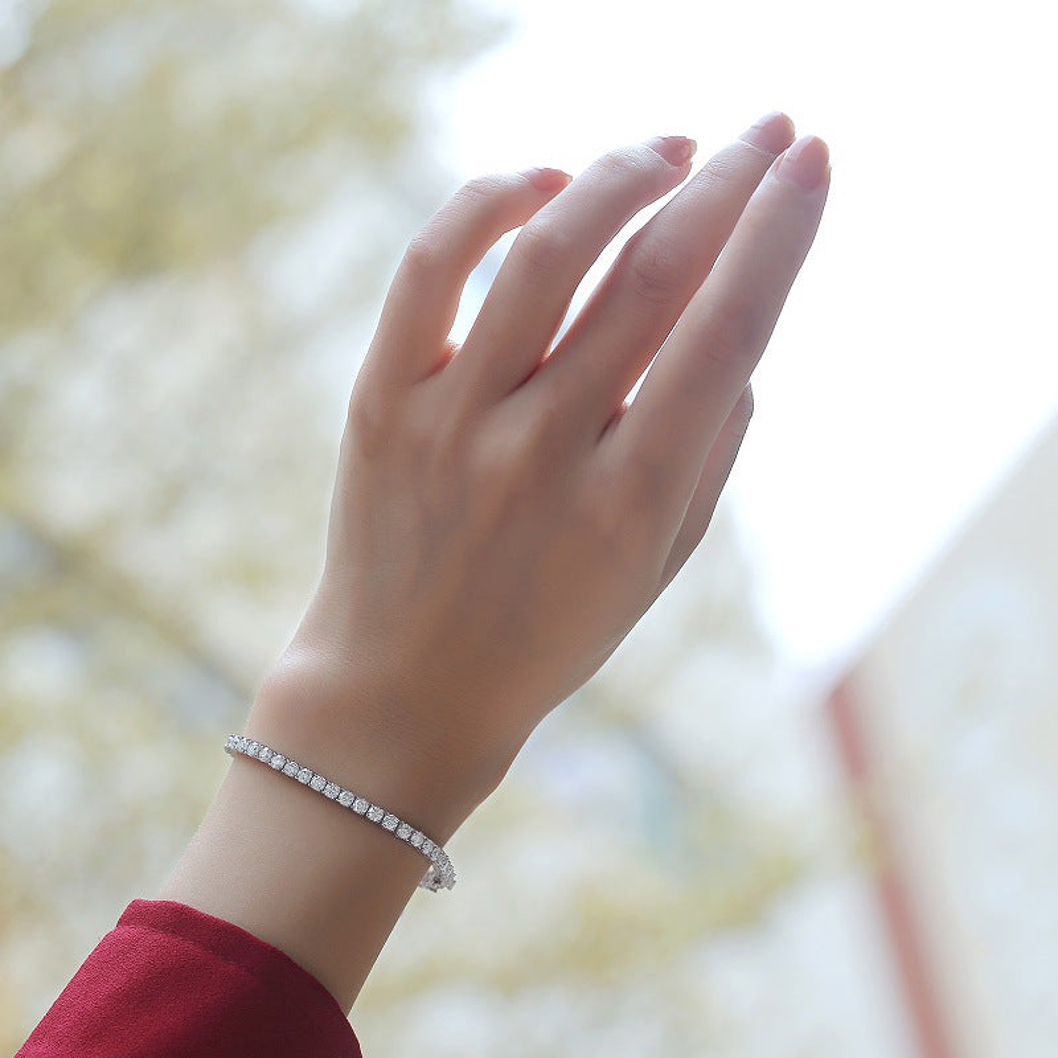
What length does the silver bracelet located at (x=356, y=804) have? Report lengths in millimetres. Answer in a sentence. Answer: The longest measurement of the silver bracelet located at (x=356, y=804) is around 60 millimeters.
